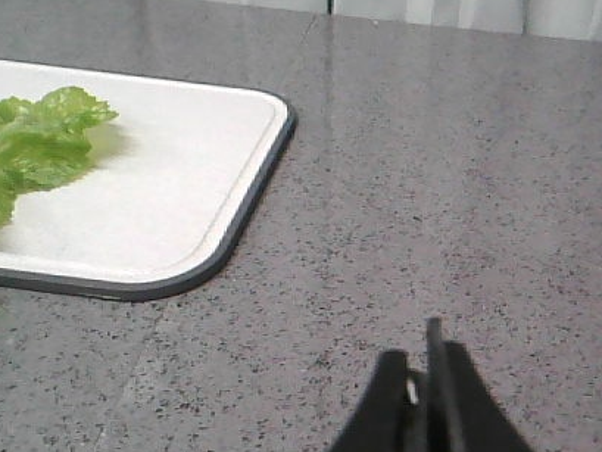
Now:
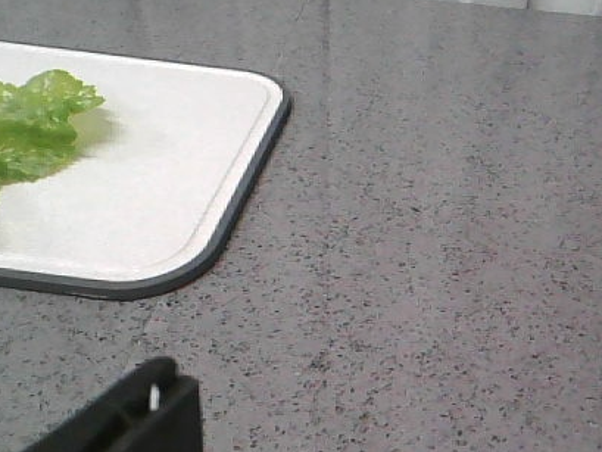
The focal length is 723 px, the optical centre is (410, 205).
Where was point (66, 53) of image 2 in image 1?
[79, 73]
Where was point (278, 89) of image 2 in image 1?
[284, 106]
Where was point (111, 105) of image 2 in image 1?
[122, 120]
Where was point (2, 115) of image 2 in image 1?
[19, 128]
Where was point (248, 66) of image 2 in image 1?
[254, 85]
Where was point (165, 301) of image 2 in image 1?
[175, 302]
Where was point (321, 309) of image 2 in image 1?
[326, 311]
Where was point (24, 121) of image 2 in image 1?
[40, 133]
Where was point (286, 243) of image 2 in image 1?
[292, 249]
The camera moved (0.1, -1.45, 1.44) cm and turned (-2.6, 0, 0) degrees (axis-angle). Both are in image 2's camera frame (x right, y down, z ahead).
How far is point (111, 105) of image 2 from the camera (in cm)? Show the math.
In image 1: (122, 120)
Lens distortion: small
Corrected for the turn = (122, 120) rotated by (2.6, 0, 0) degrees = (120, 87)
Parallax in y = 87 - 105 = -18 px
Pixels from centre = 87 - 205 = -118 px
Depth = (focal length · move down - pixels from centre · move ahead) / parallax = (723 · (-1.45) - (-118) · 1.44) / (-18) = (-1048.35 - (-169.92)) / (-18) = -878.43 / (-18) = 48.8 cm
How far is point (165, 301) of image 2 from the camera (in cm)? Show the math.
In image 1: (175, 302)
Lens distortion: small
Corrected for the turn = (175, 302) rotated by (2.6, 0, 0) degrees = (176, 269)
Parallax in y = 269 - 301 = -32 px
Pixels from centre = 269 - 205 = 64 px
Depth = (focal length · move down - pixels from centre · move ahead) / parallax = (723 · (-1.45) - 64 · 1.44) / (-32) = (-1048.35 - 92.16) / (-32) = -1140.51 / (-32) = 35.6 cm
